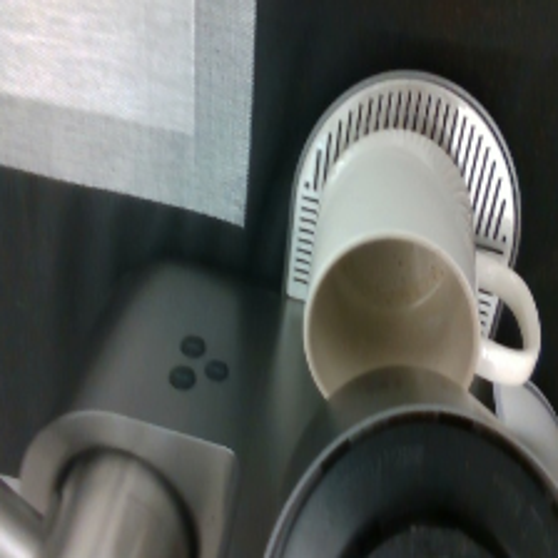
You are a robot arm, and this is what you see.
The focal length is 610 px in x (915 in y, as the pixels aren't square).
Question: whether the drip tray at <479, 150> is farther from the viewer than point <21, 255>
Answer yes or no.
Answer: no

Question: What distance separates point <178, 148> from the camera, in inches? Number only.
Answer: 17.4

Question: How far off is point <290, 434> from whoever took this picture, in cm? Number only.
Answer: 36.4

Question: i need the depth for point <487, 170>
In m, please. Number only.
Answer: 0.384

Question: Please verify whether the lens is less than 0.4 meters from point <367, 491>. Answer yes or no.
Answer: yes

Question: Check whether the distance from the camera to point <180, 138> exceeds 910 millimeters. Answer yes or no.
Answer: no

